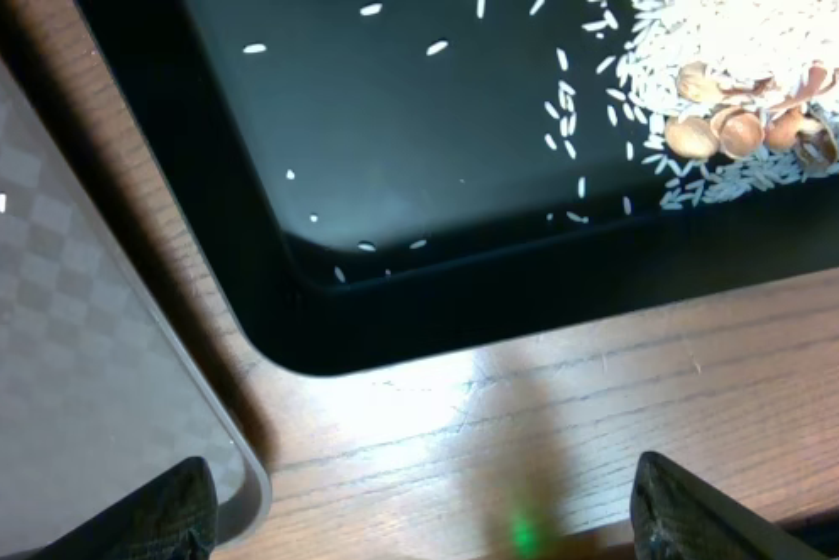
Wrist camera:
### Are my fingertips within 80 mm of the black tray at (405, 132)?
No

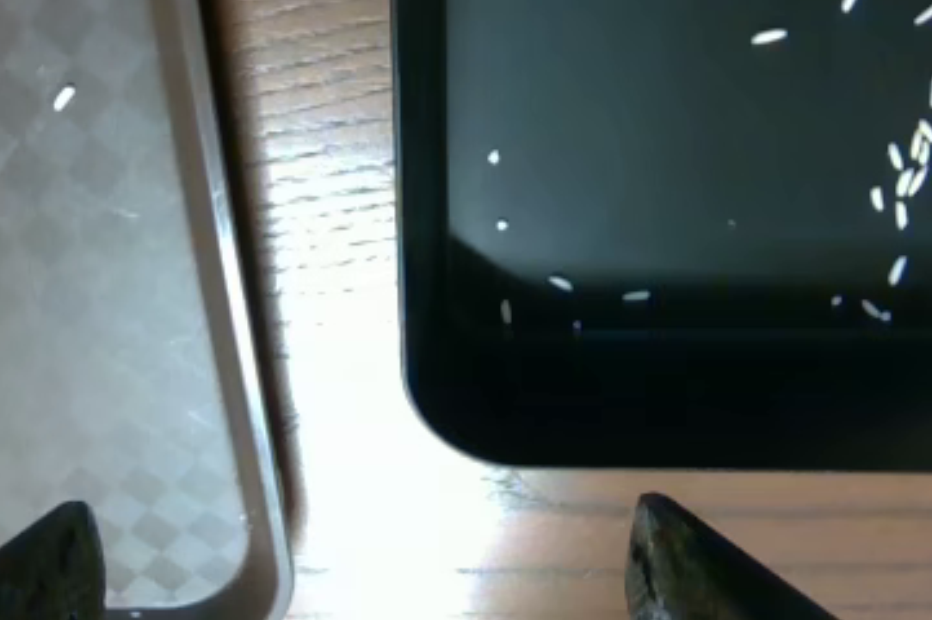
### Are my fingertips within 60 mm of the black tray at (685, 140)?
No

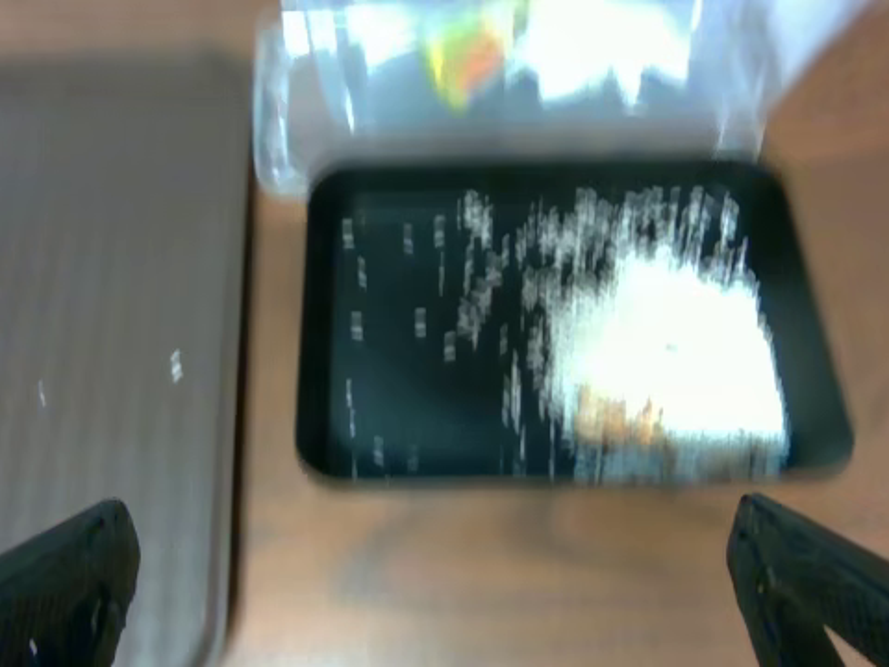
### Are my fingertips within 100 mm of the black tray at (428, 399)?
No

